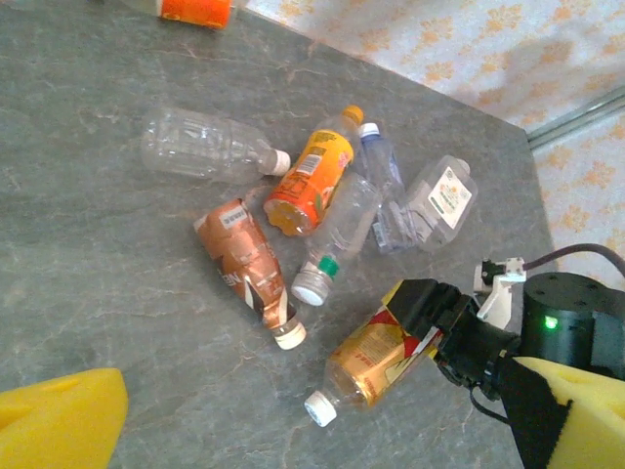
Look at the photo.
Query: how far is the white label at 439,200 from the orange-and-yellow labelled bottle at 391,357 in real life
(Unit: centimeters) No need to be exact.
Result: 26cm.
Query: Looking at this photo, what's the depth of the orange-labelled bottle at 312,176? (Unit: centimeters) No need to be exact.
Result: 43cm.
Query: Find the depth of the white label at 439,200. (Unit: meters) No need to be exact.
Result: 0.55m.
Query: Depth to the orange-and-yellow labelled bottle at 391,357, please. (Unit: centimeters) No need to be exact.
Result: 38cm.
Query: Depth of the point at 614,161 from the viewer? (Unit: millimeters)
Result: 738mm.
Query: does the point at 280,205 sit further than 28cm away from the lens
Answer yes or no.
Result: Yes.
